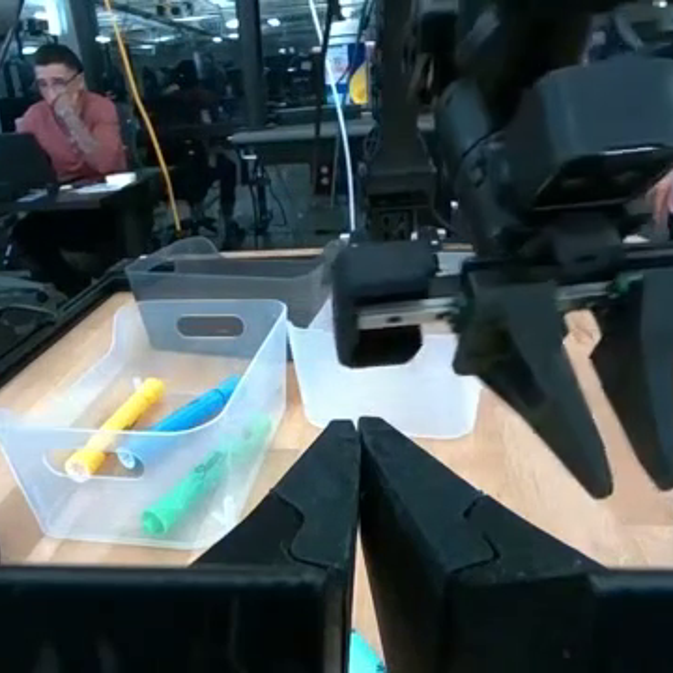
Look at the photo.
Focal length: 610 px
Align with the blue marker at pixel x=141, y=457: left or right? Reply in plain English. Relative to my fingers, the blue marker at pixel x=141, y=457 is on my left.
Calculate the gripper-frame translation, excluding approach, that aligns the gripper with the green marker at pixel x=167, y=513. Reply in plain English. The gripper is lined up with the green marker at pixel x=167, y=513 once it moves 8.2 cm to the left and 14.1 cm down.
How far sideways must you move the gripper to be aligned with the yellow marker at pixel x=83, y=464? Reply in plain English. The lateral move that lines the hand up with the yellow marker at pixel x=83, y=464 is 12.5 cm to the left.
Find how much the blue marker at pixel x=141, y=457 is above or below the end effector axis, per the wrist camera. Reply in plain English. In the eye-in-hand camera, the up/down gap between the gripper's aim and the blue marker at pixel x=141, y=457 is 10.7 cm down.
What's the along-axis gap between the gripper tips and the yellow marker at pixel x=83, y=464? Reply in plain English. Counting only the direction the gripper points, the yellow marker at pixel x=83, y=464 is ahead of the jaw tips by 18.0 cm.
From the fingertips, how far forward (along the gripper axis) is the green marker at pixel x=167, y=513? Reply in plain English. Counting only the direction the gripper points, the green marker at pixel x=167, y=513 is ahead of the jaw tips by 17.8 cm.
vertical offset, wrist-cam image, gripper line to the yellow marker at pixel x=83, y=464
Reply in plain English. The up/down move of the end effector in its own frame that lines it up with the yellow marker at pixel x=83, y=464 is 11.3 cm down.
